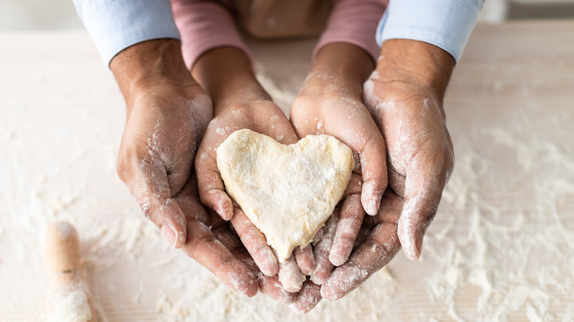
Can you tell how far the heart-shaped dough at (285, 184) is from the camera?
about 56.2 cm
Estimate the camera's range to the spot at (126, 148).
about 55.4 cm
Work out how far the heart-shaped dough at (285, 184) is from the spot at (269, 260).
about 6.8 cm
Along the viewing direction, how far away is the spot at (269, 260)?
about 52.9 cm
